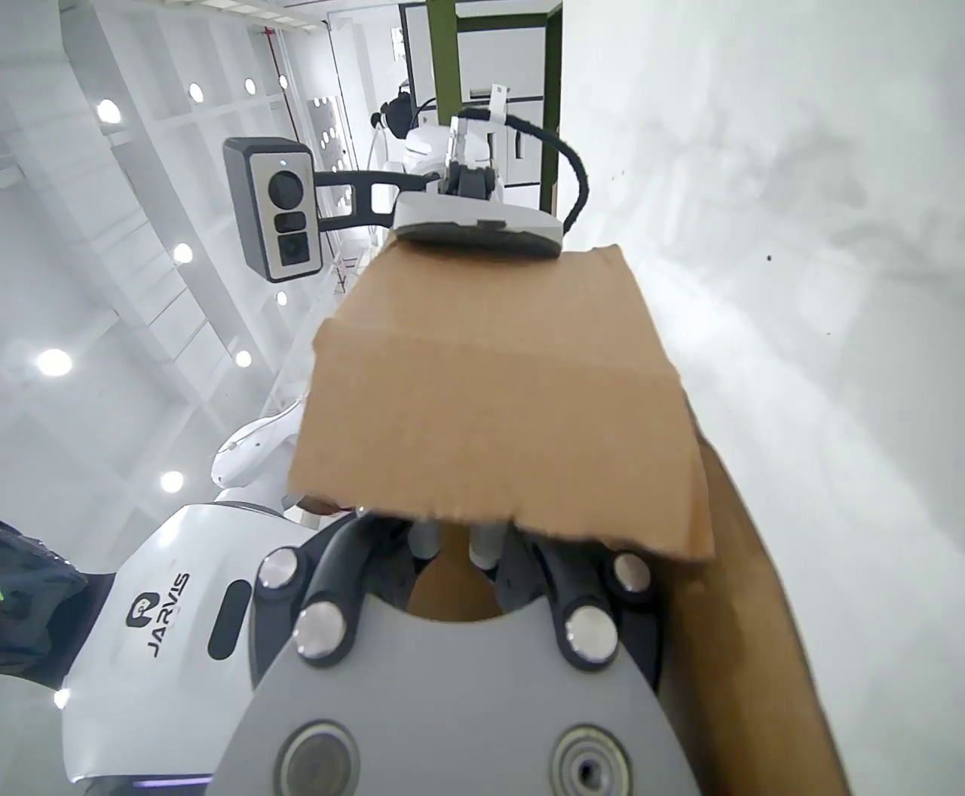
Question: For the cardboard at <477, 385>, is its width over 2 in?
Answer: yes

